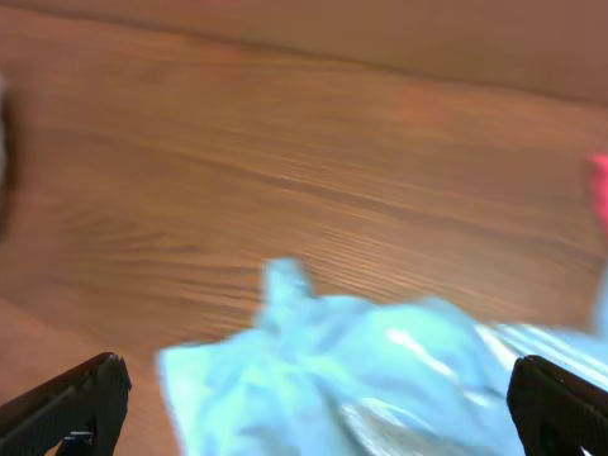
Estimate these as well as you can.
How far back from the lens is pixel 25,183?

48.5 centimetres

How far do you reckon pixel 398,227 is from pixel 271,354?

15.9 centimetres

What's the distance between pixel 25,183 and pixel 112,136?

11.3 centimetres

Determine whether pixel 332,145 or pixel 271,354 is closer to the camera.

pixel 271,354

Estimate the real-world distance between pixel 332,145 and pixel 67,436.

37.9 centimetres

